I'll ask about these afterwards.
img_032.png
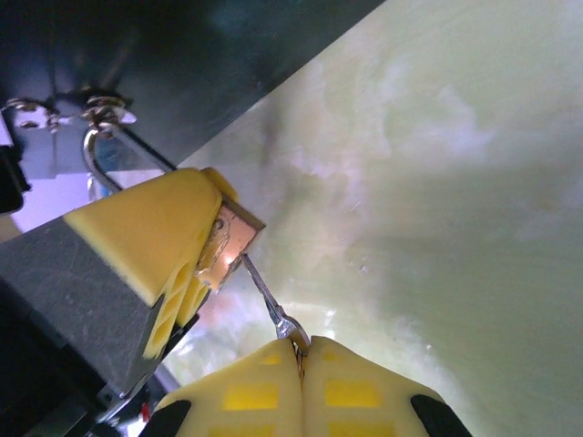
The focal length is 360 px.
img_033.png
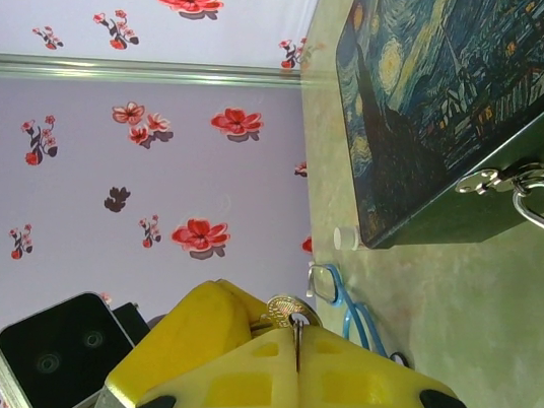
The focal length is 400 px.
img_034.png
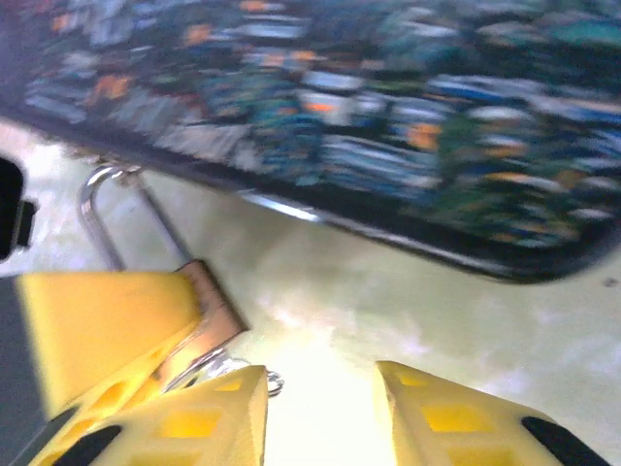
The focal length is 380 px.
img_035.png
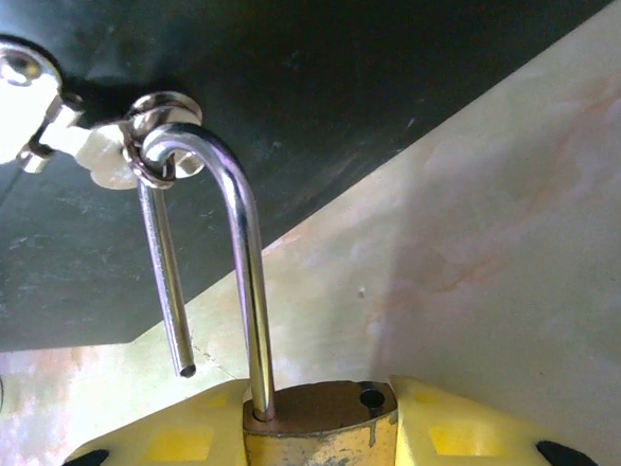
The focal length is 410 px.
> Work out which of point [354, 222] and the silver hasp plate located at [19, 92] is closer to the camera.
The silver hasp plate located at [19, 92].
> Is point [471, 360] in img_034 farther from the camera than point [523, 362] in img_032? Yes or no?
Yes.
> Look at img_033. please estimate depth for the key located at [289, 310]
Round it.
0.10 m.
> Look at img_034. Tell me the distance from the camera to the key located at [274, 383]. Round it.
0.15 m.
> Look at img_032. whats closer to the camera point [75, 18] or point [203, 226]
Point [75, 18].
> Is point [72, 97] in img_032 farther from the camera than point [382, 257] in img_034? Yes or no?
No.
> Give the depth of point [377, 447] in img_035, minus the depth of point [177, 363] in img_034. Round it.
-0.04 m.
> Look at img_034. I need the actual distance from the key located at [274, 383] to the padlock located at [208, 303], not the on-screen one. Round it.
0.07 m.
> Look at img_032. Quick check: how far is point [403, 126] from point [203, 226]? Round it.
0.06 m.
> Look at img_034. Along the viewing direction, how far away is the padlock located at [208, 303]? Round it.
0.10 m.
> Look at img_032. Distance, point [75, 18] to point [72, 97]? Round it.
0.04 m.
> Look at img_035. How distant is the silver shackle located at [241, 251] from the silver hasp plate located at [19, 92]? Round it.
0.04 m.
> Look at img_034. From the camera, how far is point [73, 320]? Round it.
0.09 m.
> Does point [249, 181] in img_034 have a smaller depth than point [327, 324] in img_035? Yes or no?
Yes.
